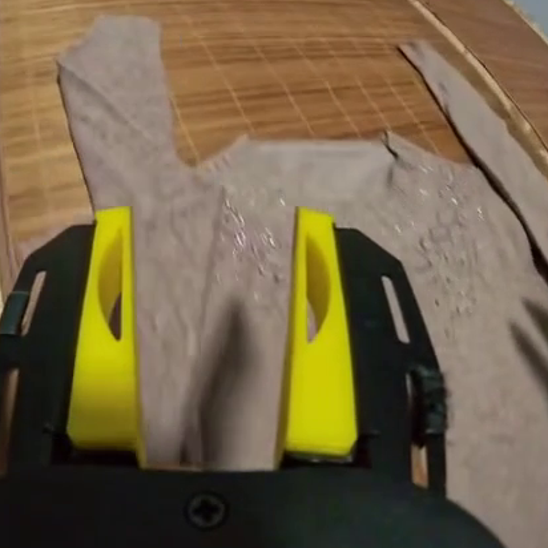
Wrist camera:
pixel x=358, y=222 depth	0.421 m
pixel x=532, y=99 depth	0.766 m
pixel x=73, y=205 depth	0.315 m
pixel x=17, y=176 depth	0.303 m
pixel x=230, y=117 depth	0.421 m
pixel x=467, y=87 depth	0.643 m
